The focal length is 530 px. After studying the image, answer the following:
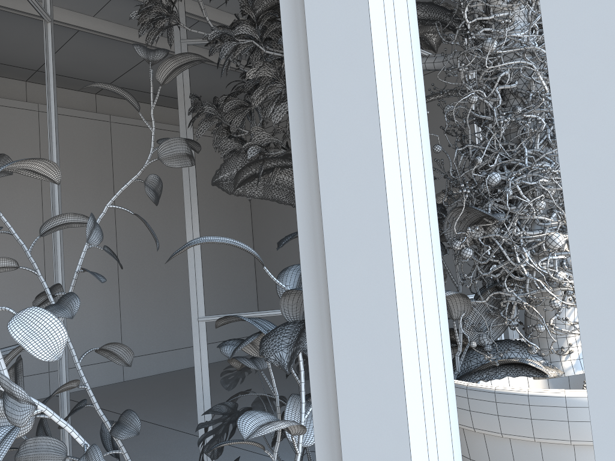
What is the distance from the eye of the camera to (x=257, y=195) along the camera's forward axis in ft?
5.42

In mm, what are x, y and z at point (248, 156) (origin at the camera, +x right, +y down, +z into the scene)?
(-160, -199, 1439)

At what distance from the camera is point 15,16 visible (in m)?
5.76

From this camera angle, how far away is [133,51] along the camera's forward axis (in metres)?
6.86

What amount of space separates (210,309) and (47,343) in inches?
319

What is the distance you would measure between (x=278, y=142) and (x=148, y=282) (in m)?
6.92

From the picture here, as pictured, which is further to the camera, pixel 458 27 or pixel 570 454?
pixel 458 27

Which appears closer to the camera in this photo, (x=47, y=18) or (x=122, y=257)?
(x=47, y=18)

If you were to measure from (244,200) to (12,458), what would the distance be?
19.0 feet

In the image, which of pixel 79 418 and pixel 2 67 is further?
pixel 2 67

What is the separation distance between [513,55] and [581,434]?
27.4 inches

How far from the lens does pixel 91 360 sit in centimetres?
726

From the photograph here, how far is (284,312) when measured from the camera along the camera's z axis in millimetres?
886

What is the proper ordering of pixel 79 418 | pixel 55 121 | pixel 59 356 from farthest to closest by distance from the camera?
pixel 79 418
pixel 55 121
pixel 59 356

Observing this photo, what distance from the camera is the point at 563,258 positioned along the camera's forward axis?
36.9 inches

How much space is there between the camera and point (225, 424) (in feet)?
5.38

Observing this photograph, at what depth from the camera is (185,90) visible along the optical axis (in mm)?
2103

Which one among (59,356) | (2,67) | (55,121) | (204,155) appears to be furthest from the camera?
(204,155)

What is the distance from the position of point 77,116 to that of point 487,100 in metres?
7.51

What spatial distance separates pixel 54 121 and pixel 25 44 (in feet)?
18.2

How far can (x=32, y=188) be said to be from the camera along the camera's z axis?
6982 mm

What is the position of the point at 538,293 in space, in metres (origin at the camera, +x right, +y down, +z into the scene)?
(0.44, 0.12, 1.01)

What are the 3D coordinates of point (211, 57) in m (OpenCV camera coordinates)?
(-1.26, -2.27, 6.99)
